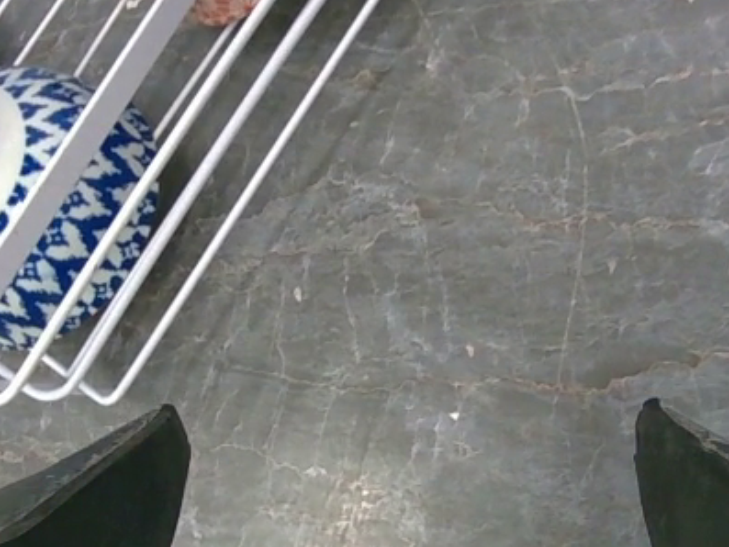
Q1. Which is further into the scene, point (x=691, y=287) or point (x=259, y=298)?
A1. point (x=259, y=298)

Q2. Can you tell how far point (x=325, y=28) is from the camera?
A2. 35.3 centimetres

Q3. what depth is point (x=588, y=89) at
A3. 30.0 centimetres

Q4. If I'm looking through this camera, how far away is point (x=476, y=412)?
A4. 27.2 centimetres

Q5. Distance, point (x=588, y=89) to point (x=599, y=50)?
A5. 1.7 centimetres

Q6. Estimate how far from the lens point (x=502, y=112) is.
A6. 31.0 centimetres

